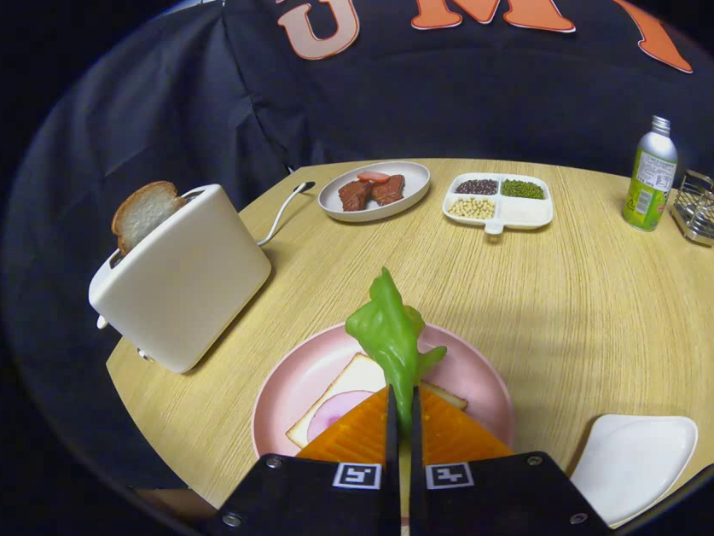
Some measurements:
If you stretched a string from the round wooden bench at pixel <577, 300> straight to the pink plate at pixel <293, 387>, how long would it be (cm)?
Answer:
27.9
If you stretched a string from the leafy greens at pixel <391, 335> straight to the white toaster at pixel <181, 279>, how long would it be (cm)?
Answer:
24.1
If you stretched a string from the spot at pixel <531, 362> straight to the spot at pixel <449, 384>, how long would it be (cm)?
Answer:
7.2
